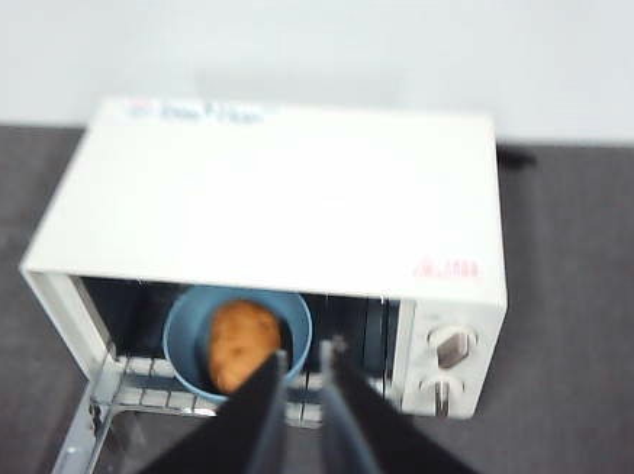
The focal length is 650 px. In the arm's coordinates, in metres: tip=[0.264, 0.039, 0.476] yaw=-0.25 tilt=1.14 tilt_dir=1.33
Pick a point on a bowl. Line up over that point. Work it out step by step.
Bowl: pixel (237, 337)
Going straight down, the gripper lands: below the picture
Gap right in the picture: about -0.057 m
Gap up in the picture: about 0.226 m
Picture right, in the arm's axes = (cos(yaw), sin(yaw)) = (cos(-0.25), sin(-0.25)) = (0.969, -0.247)
Picture up, in the arm's axes = (-sin(yaw), cos(yaw)) = (0.247, 0.969)
Move = gap right * picture right + gap up * picture up = -0.057 * (0.969, -0.247) + 0.226 * (0.247, 0.969) = (0.001, 0.233) m
Goal = tip + move = (0.264, 0.039) + (0.001, 0.233) = (0.265, 0.272) m
Distance to move = sqrt(0.001^2 + 0.233^2) = 0.233 m
Lined up before moving (within 0.02 m)? 0.233 >= 0.02, so no
